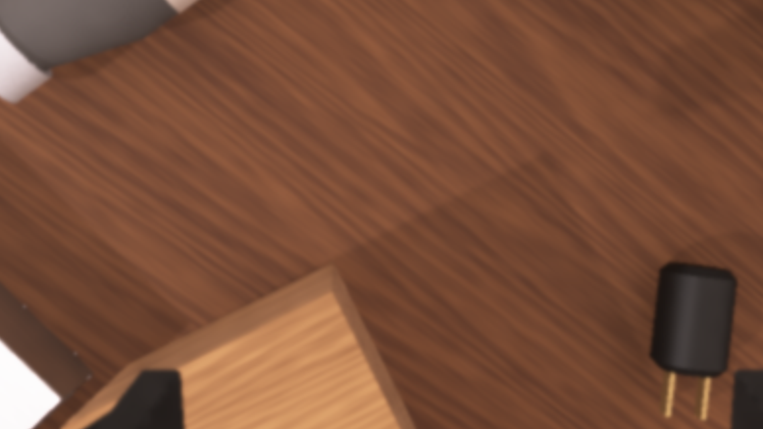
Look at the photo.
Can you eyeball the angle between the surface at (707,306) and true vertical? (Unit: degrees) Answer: About 88 deg.
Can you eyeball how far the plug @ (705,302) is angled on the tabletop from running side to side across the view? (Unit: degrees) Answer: About 83 deg.
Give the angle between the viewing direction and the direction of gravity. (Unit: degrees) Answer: About 4 deg.
